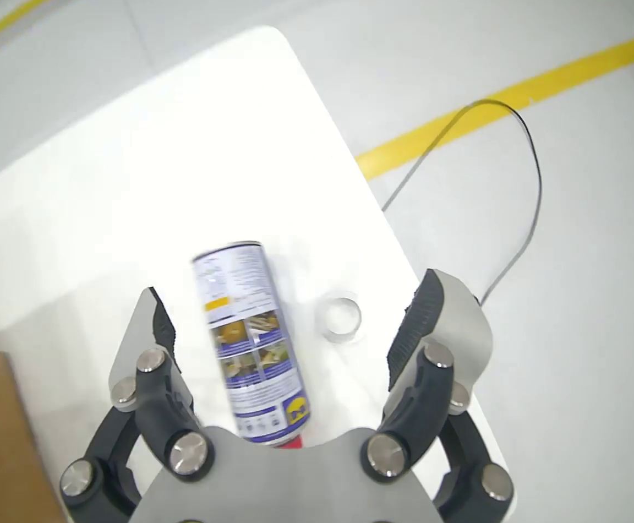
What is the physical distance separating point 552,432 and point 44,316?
1.21 m

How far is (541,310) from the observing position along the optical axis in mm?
804

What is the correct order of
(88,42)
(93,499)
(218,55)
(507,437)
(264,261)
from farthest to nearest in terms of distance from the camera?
(88,42) → (507,437) → (218,55) → (264,261) → (93,499)

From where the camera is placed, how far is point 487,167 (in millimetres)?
865

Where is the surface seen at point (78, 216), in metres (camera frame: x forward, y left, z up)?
(0.279, 0.270, 0.050)

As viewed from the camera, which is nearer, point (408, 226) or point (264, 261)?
point (264, 261)

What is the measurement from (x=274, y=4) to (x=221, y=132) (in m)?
1.17

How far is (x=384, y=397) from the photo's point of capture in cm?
25.2

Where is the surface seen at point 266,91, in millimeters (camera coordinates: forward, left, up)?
(288, 56, 189)

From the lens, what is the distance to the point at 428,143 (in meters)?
0.88

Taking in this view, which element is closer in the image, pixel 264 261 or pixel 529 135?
pixel 264 261

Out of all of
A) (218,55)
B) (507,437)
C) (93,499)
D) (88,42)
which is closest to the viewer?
(93,499)

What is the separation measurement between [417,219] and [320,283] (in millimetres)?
684

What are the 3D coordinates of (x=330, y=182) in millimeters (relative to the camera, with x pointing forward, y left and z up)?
(276, -14, 80)

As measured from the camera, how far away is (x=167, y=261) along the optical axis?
272 mm

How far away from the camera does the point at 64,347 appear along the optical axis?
264 millimetres

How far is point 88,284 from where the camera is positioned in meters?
0.27

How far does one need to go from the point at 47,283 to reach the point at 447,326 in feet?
1.28

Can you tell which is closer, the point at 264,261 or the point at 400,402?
the point at 400,402

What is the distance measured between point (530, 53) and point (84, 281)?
4.743ft

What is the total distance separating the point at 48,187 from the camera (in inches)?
11.17

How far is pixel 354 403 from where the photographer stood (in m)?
0.25

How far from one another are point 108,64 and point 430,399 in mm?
1557
